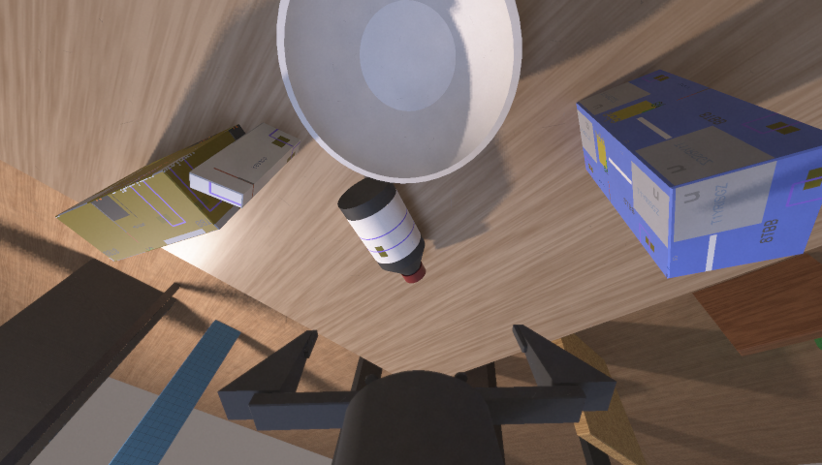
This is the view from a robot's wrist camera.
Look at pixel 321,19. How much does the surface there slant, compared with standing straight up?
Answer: 31 deg
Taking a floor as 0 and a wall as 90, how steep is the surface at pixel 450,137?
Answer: 59 deg
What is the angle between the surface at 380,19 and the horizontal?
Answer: 0 deg
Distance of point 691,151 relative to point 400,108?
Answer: 0.210 m
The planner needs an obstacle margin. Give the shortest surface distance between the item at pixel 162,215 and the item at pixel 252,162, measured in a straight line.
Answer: 0.016 m
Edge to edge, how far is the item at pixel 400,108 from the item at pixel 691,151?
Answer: 0.070 m
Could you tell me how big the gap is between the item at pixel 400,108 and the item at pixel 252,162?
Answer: 0.055 m
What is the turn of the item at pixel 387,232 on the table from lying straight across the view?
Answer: 65 deg
